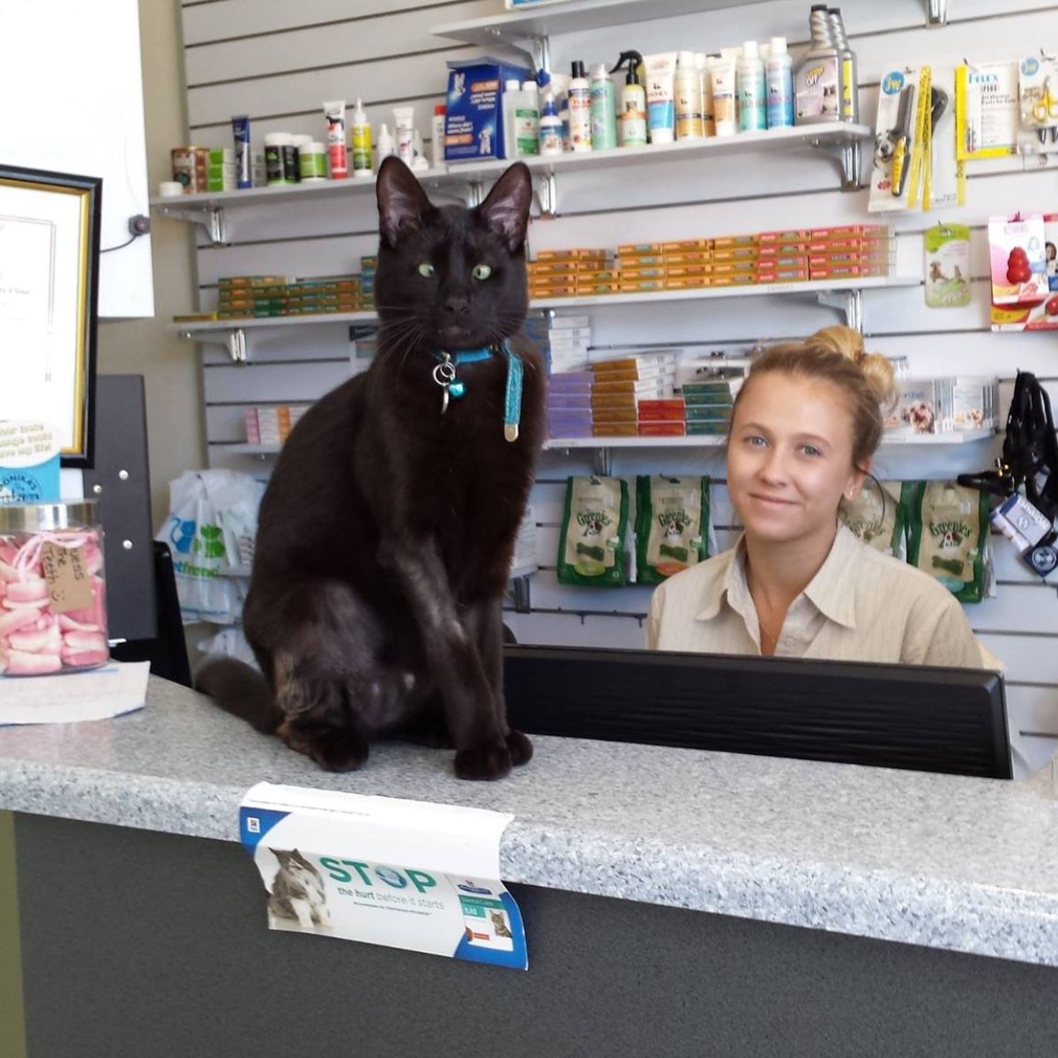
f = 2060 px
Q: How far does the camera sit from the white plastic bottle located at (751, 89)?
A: It's 3.75 metres away.
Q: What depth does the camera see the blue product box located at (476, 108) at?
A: The depth is 4.04 metres.
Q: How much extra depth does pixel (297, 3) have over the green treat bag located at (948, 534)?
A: Close to 0.71 metres.
